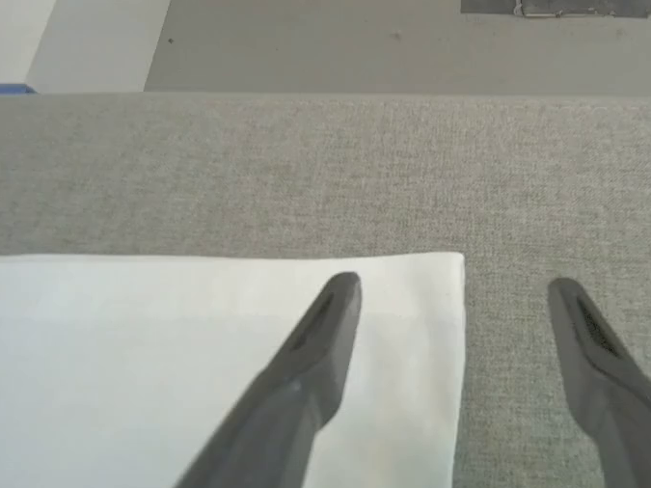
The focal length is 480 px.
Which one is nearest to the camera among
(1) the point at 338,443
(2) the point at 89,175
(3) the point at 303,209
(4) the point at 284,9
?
(1) the point at 338,443

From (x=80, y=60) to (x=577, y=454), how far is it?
631mm

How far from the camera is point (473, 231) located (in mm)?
138

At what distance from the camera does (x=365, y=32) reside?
2.023 ft

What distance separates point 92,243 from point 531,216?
13.8 cm

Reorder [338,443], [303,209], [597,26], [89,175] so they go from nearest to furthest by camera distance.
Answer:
[338,443] < [303,209] < [89,175] < [597,26]

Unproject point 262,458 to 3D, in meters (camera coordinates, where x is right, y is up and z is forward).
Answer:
(-0.008, -0.029, 0.068)

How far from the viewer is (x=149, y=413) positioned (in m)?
0.138

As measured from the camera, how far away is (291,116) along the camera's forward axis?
0.585 ft

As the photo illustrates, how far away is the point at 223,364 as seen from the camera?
13.4 cm

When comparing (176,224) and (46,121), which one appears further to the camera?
(46,121)

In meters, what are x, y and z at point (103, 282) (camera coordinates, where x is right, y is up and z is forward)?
(-0.063, -0.011, 0.157)

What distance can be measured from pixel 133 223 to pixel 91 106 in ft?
0.210

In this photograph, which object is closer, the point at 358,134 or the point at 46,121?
the point at 358,134

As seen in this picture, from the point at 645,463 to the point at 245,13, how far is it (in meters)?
0.722

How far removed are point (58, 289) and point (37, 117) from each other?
0.279 ft

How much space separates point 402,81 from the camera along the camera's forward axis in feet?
1.902

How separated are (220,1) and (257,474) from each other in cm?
73.6

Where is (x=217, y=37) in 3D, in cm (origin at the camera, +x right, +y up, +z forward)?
(-13.9, 27.5, 67.6)

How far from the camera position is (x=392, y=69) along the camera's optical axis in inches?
23.18

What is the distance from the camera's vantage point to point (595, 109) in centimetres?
15.0

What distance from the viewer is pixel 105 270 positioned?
0.519 feet

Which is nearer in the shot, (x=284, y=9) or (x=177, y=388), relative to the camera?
(x=177, y=388)
